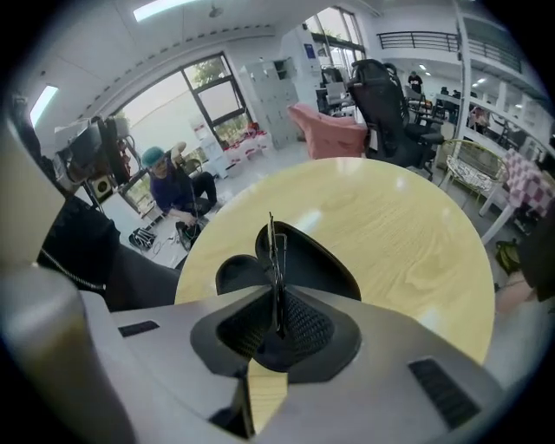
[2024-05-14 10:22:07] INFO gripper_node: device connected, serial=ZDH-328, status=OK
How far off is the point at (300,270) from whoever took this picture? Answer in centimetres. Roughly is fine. 16 centimetres
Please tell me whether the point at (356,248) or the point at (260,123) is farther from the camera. The point at (260,123)
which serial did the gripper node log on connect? The logged serial is ZDH-328.
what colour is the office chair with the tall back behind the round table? The office chair is black.
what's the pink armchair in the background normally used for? Sitting on.
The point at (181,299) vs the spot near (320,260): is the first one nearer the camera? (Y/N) N
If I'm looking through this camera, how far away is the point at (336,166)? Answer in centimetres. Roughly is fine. 32 centimetres
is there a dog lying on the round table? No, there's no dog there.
